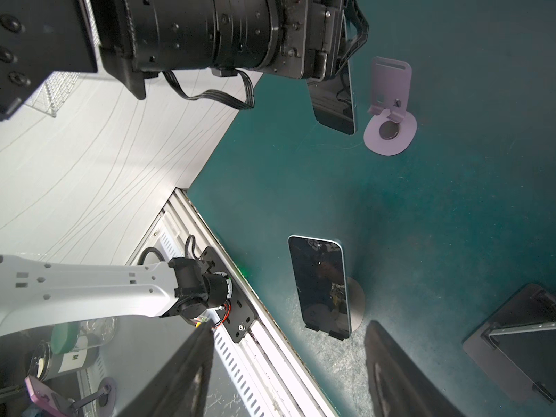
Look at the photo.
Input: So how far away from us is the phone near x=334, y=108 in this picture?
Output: About 10.9 in.
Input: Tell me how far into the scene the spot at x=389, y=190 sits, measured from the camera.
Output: About 15.1 in.
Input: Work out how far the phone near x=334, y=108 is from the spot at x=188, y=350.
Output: About 10.7 in.
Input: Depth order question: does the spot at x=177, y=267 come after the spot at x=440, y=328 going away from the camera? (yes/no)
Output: Yes.
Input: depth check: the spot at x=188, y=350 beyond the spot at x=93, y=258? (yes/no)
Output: No.
